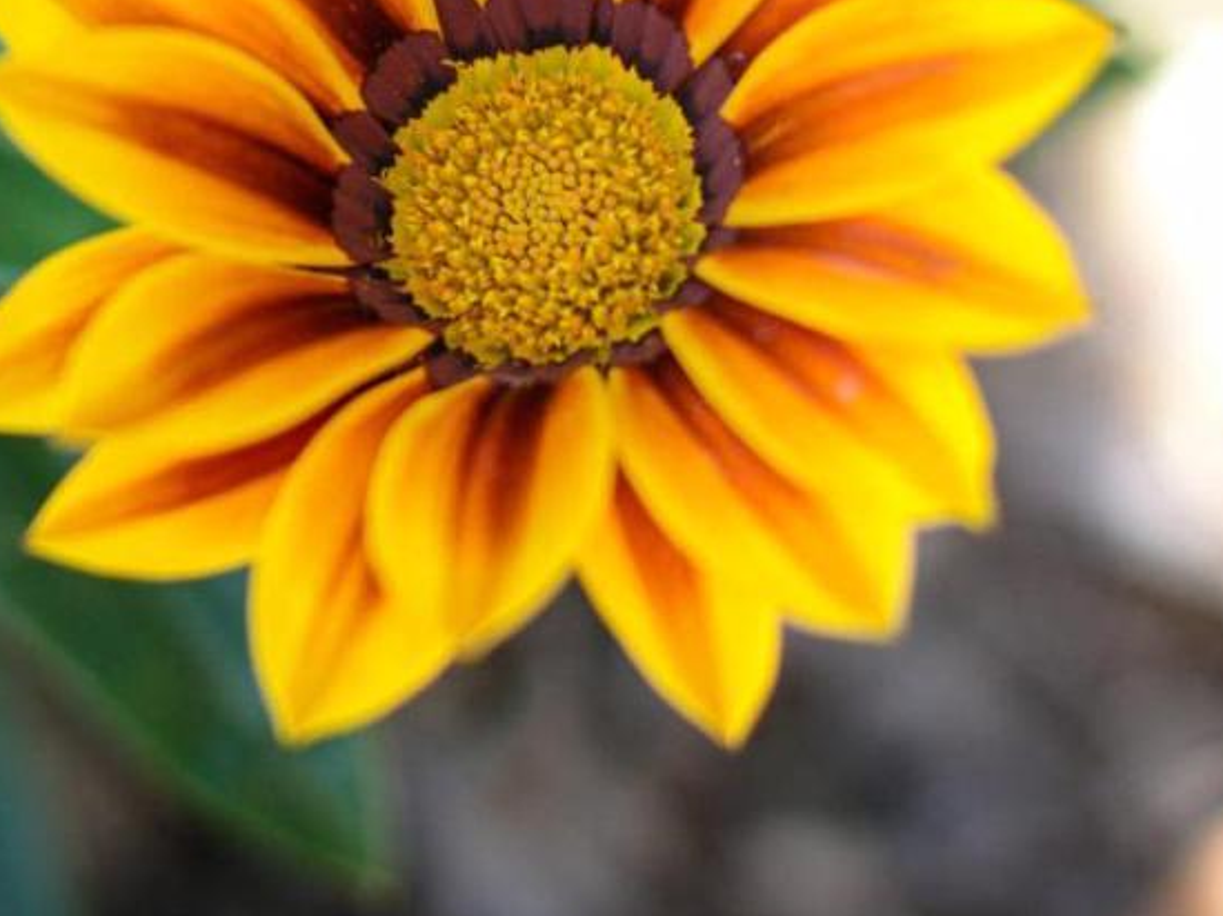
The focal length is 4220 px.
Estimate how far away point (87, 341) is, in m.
0.27
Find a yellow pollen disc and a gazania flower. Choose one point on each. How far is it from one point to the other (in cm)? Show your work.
Yellow pollen disc: at (545, 205), depth: about 27.1 cm
Gazania flower: at (530, 150), depth: about 27.5 cm
Offset in the image plane: about 0.4 cm
Depth offset = 27.5 - 27.1 = 0.4 cm
Straight-line distance = sqrt(offset in the image plane^2 + depth offset^2) = sqrt(0.4^2 + 0.4^2) = 0.6 cm
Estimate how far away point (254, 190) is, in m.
0.27
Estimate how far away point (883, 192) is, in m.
0.26
